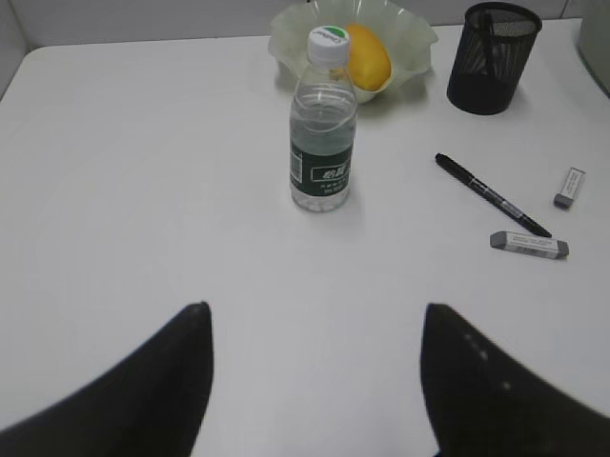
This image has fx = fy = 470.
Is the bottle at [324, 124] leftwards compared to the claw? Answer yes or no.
no
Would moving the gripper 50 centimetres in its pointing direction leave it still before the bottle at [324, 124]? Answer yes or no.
no
